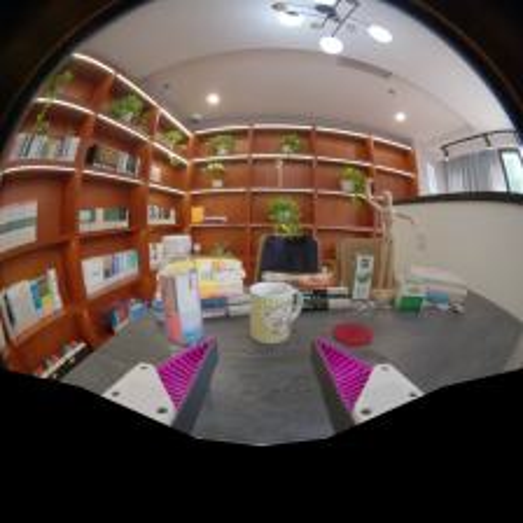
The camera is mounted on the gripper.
The range from the camera to the box located at (363, 276) is 21.2 inches.
The range from the camera to the lamp located at (388, 218) is 19.7 inches.
The range from the camera to the pale yellow-white mug located at (274, 311) is 13.3 inches.
The range from the camera to the grey table located at (257, 386) is 9.4 inches.
A grasp on the pale yellow-white mug located at (274, 311) requires a jaw opening of about 3.2 inches.
The estimated length of the pale yellow-white mug located at (274, 311) is 4.5 inches.
